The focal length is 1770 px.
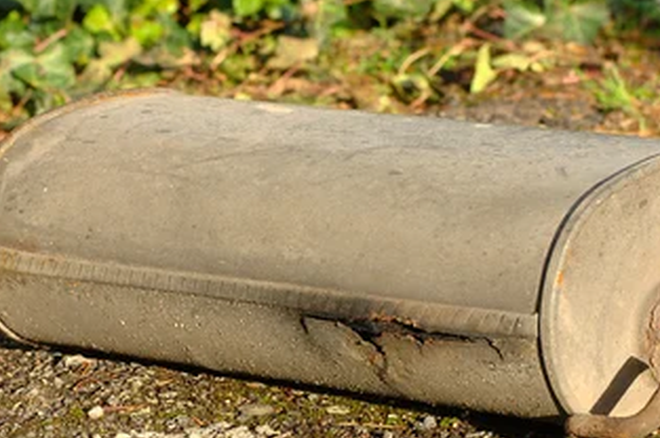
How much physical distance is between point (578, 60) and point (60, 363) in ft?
6.35

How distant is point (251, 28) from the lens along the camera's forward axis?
446cm

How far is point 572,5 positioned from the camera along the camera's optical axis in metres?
4.36

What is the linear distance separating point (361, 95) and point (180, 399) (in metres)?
1.63

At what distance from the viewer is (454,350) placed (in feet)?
7.44

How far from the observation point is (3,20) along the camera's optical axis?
4.35 metres

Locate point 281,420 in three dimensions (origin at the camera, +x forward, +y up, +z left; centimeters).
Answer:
(251, -29, 7)

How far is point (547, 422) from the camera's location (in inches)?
91.8

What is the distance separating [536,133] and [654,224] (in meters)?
0.25

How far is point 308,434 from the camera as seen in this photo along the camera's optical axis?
247cm

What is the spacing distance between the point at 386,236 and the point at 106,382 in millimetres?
577

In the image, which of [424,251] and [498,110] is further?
[498,110]

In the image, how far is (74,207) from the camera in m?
2.51

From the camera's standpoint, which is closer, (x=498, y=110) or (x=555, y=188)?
(x=555, y=188)

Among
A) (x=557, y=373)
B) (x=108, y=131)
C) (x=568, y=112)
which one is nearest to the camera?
(x=557, y=373)

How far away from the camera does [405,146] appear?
2.48 meters

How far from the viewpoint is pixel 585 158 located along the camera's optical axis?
2.37 m

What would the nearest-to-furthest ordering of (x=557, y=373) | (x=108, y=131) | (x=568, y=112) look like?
(x=557, y=373) < (x=108, y=131) < (x=568, y=112)

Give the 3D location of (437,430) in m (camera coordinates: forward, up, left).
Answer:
(2.46, -0.29, -0.15)

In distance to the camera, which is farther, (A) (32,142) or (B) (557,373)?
(A) (32,142)

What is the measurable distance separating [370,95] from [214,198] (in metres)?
1.71

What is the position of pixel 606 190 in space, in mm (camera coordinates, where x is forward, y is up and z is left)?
(2231, 36, -347)

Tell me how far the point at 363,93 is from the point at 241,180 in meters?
1.69
